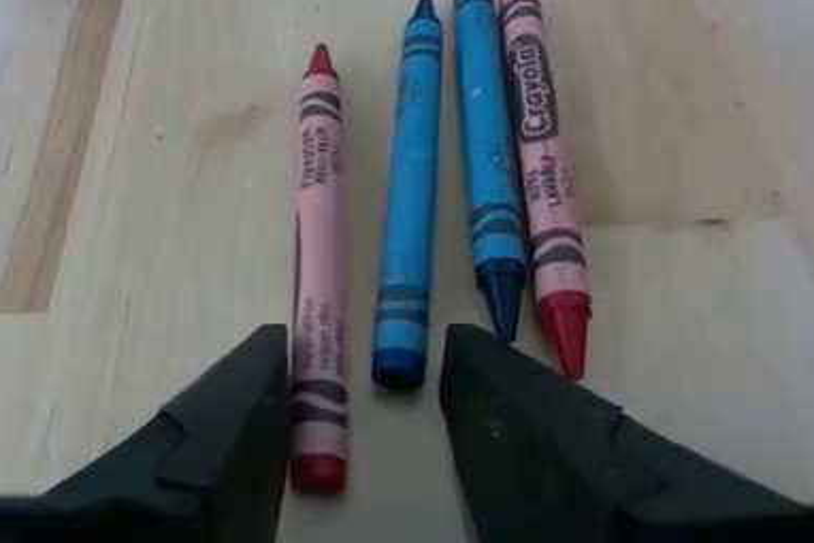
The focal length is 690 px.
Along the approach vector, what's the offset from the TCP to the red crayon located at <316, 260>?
That'd be 0.5 in.
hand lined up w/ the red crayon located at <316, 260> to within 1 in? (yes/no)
Yes.
